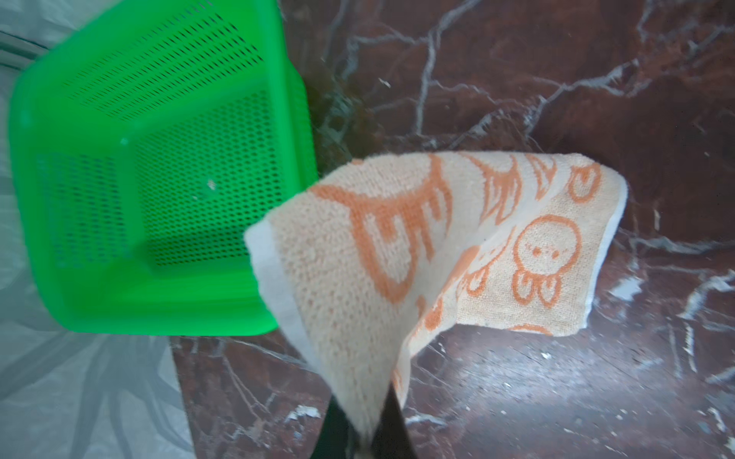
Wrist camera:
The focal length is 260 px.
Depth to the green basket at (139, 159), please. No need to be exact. about 36 cm
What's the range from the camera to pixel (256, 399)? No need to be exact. about 34 cm
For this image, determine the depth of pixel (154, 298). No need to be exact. about 29 cm
